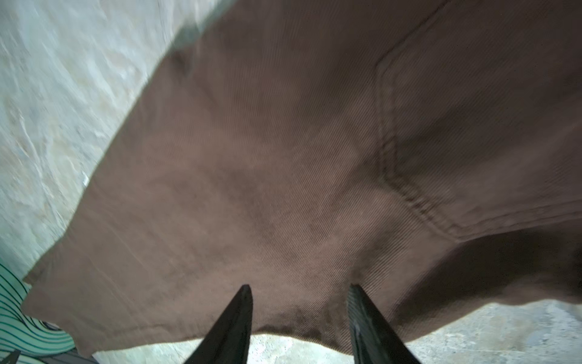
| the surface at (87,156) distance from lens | 9.3 inches. |
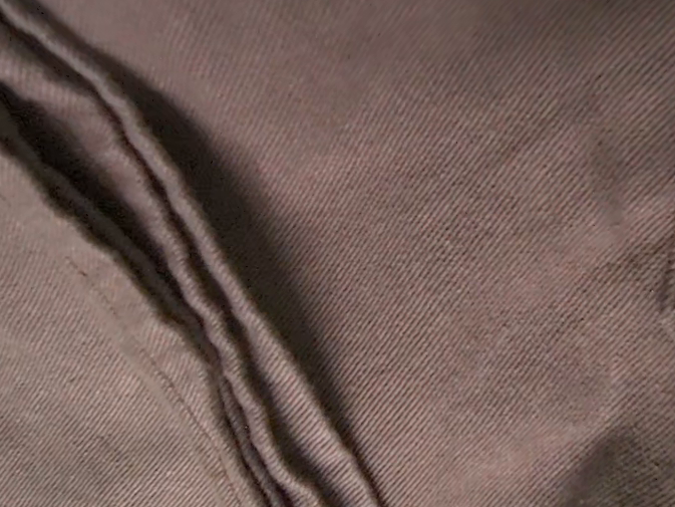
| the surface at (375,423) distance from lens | 7.0 inches. |
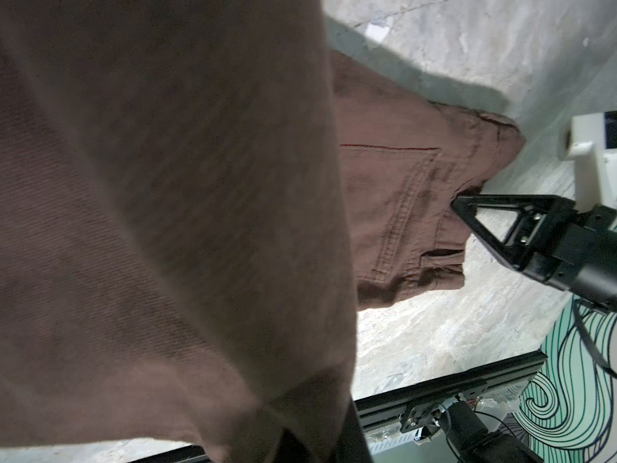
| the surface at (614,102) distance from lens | 12.1 inches. |
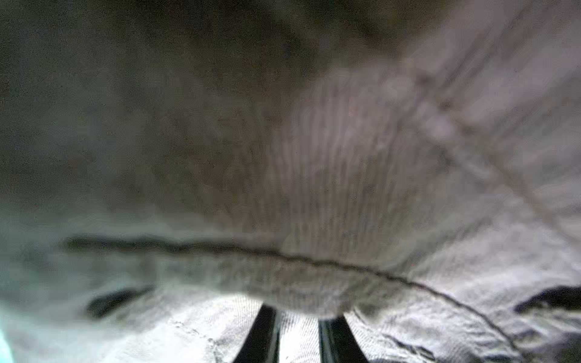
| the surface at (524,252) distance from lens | 2.7 inches. |
